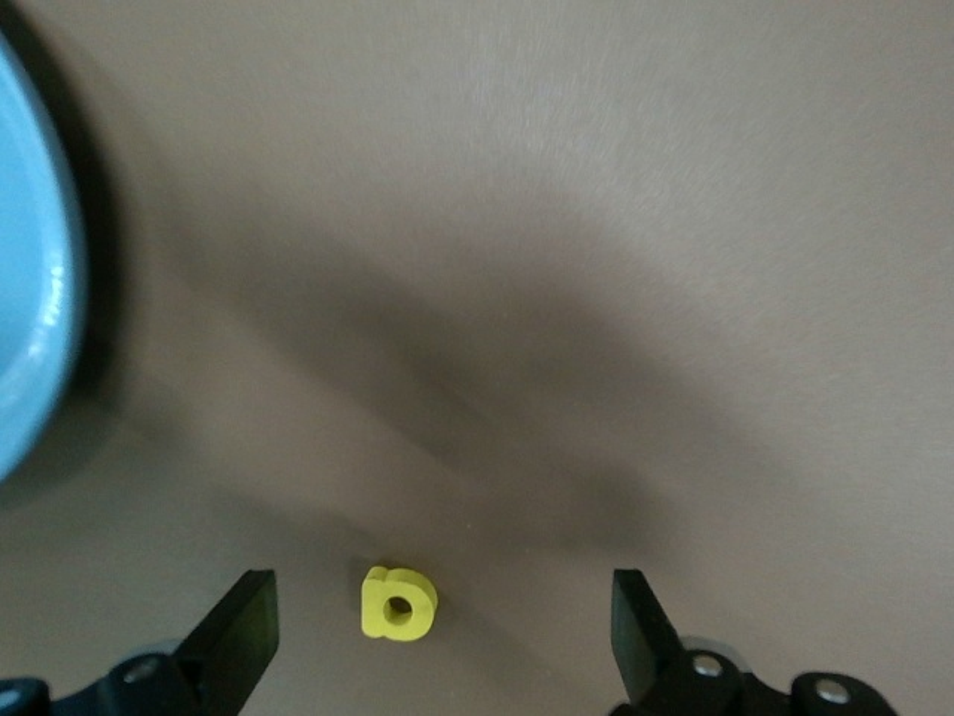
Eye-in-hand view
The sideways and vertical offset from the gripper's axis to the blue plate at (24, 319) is thirteen centimetres to the left and seven centimetres up.
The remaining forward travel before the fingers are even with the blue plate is two centimetres.
